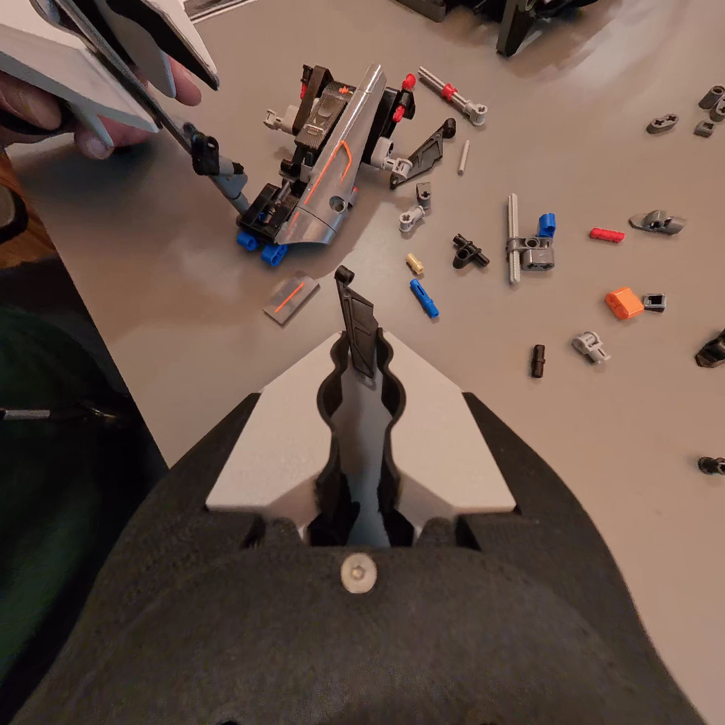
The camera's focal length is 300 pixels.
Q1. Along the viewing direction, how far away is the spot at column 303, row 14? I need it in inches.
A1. 9.7

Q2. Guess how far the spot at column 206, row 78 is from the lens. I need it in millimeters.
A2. 123

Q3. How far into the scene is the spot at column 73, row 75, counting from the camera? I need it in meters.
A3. 0.107

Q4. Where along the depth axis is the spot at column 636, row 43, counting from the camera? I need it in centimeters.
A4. 20.1

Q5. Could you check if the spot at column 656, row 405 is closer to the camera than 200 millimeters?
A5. Yes

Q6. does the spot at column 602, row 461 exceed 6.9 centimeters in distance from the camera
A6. Yes

